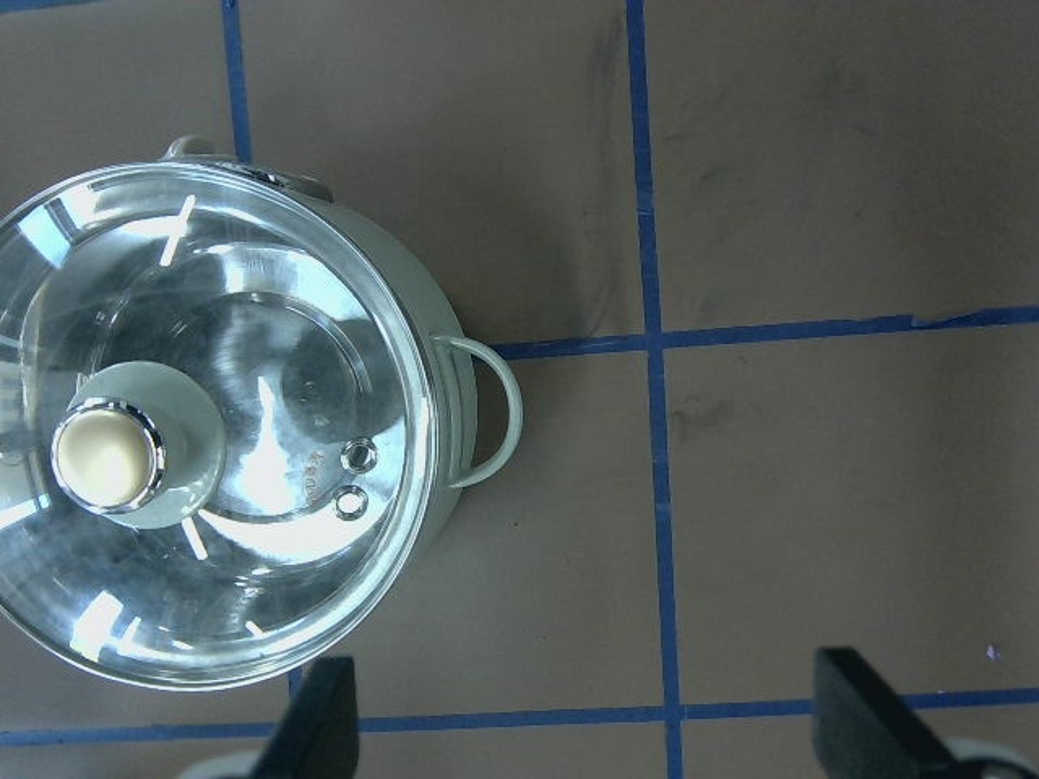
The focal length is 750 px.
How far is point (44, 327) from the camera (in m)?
0.371
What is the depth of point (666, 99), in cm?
44.1
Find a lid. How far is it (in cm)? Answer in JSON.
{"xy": [218, 422], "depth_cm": 31.1}
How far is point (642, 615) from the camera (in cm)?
47.3
